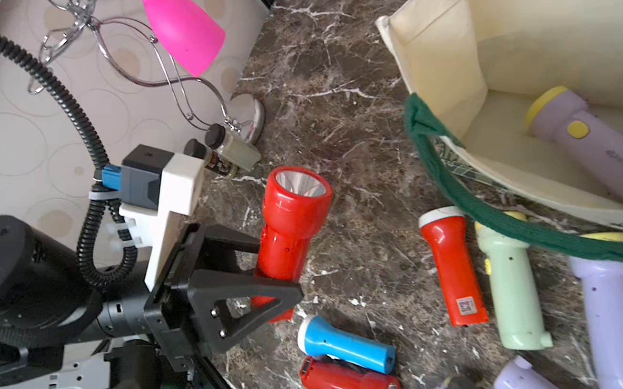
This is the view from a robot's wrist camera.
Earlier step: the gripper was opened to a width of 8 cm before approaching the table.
How much farther from the viewer is point 149,77 than point 436,321?
Answer: 0.307 meters
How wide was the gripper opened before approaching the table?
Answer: 8 cm
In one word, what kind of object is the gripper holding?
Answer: Flashlight
Tell me the distance between point 318,340 and the bagged lilac flashlight at 594,149.
Answer: 0.337 meters
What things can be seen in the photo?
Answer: Several colorful flashlights, a robot gripper, a cream fabric bin with green trim, a metal rack, small jars and a bright pink object on a dark marbled surface.
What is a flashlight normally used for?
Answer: Lighting up dark places
Estimate depth: the bagged lilac flashlight at 594,149.
Answer: 0.310 meters
Which of these two is further from the camera: point 160,246, point 385,285?
Answer: point 385,285
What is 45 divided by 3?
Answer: 15
